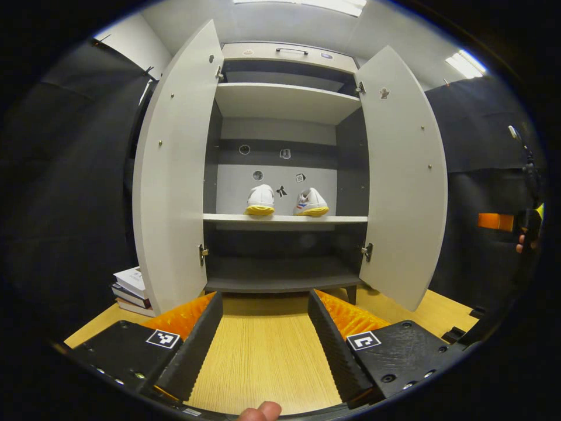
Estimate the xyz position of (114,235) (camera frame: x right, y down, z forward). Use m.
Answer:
(-0.790, 0.132, 0.623)

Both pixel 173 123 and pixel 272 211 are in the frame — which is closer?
pixel 173 123

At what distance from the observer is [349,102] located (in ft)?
1.601

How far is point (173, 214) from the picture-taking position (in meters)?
0.271

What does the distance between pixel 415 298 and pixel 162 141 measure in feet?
1.795

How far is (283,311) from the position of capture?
1.550 ft

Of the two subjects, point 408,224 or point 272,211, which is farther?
point 272,211

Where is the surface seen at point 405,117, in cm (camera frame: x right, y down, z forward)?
(28.5, -23.8, 30.2)

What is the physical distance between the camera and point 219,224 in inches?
25.87

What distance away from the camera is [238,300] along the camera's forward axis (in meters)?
0.519

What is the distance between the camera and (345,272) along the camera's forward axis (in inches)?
20.44

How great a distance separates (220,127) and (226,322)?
72.8cm

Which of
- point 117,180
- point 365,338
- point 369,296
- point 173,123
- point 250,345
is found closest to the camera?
point 365,338

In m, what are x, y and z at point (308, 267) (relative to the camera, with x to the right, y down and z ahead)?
(0.092, 0.206, 0.565)

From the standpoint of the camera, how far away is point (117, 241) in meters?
0.639

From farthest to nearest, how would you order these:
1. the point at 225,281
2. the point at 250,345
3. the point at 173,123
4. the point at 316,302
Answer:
1. the point at 225,281
2. the point at 250,345
3. the point at 173,123
4. the point at 316,302

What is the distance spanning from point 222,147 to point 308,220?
0.468m

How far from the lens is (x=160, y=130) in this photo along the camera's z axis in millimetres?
198

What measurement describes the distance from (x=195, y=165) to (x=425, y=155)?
1.566ft

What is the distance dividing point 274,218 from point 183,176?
0.235 meters

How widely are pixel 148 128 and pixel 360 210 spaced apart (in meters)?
0.564

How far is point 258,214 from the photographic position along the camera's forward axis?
0.429 meters

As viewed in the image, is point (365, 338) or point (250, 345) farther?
point (250, 345)
